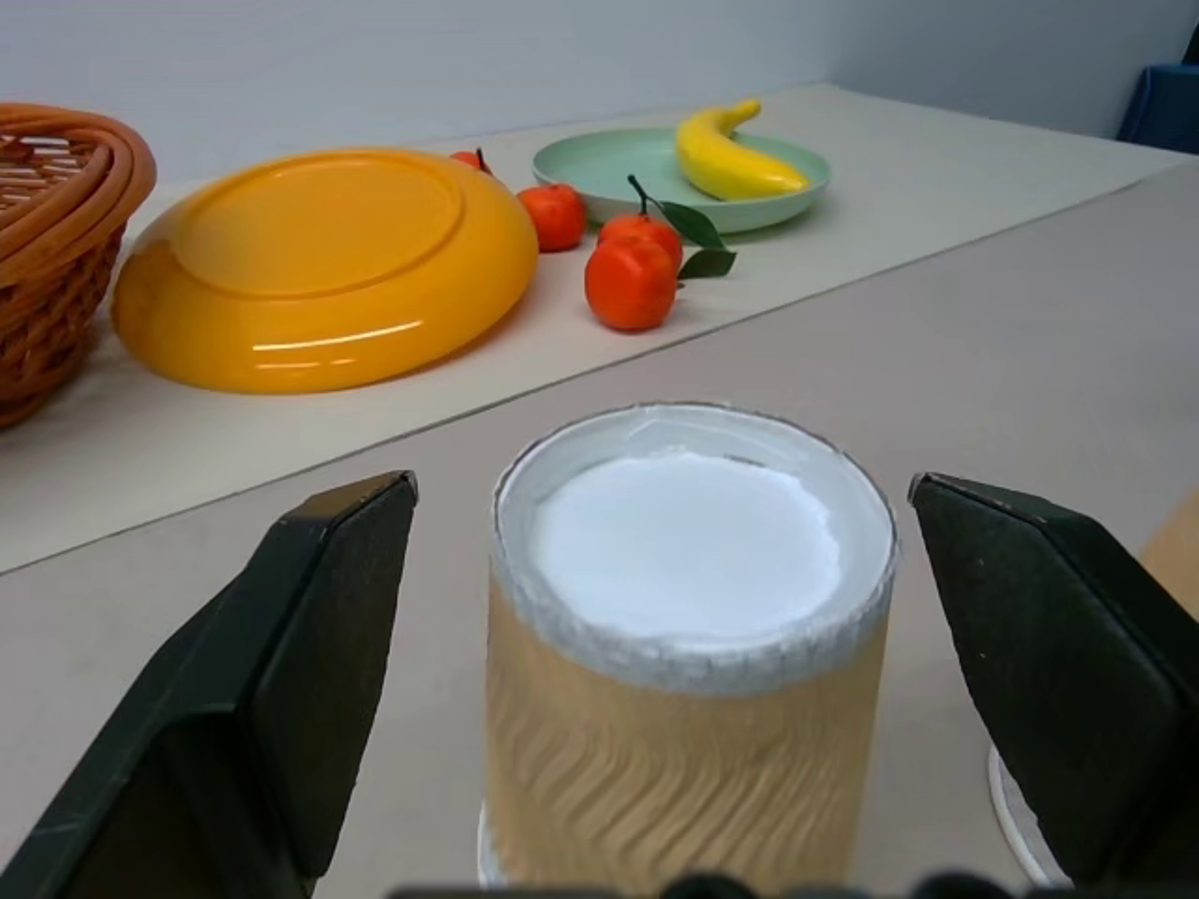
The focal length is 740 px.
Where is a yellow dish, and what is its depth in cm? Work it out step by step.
Position in the image: (340, 270)
Opposite edges: (114, 301), (537, 241)
Apparent span = √((537 - 114)² + (301 - 241)²) = 427 px
Real span ≈ 18.1 cm
Distance = focal length · real span / apparent span = 740 · 18.1 / 427 = 31.4 cm
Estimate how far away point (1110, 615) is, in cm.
6.4
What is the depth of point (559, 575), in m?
0.09
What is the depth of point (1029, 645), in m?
0.07
